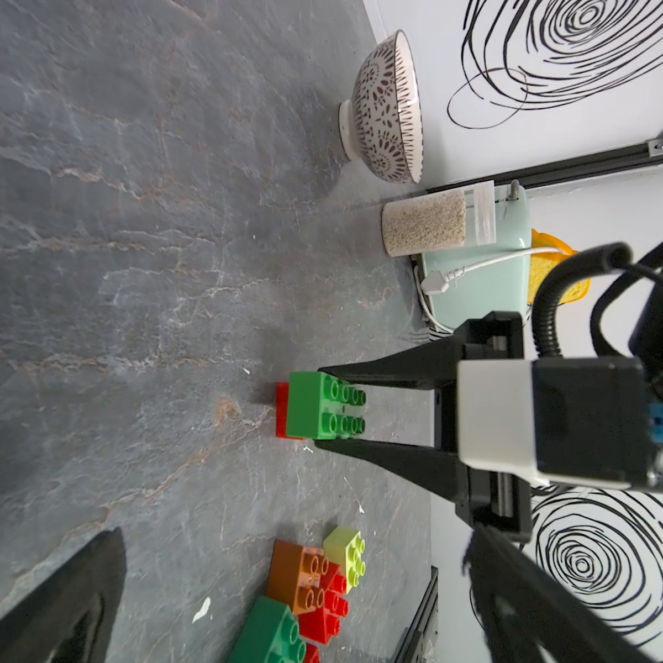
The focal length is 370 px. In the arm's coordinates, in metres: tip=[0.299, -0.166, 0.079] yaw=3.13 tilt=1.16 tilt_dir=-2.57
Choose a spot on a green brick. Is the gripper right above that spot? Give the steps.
Green brick: pixel (325, 404)
Spot straight below the gripper: (108, 497)
Gap right in the picture: about 0.092 m
Gap up in the picture: about 0.023 m
Picture right, in the arm's axes = (cos(yaw), sin(yaw)) = (cos(3.13), sin(3.13)) = (-1.000, 0.012)
Picture up, in the arm's axes = (-sin(yaw), cos(yaw)) = (-0.012, -1.000)
Move = gap right * picture right + gap up * picture up = 0.092 * (-1.000, 0.012) + 0.023 * (-0.012, -1.000) = (-0.092, -0.022) m
New position = tip + move = (0.299, -0.166) + (-0.092, -0.022) = (0.207, -0.188) m
Length of the move = sqrt((-0.092)^2 + (-0.022)^2) = 0.095 m
Lined up (within 0.02 m)? 0.095 >= 0.02, so no
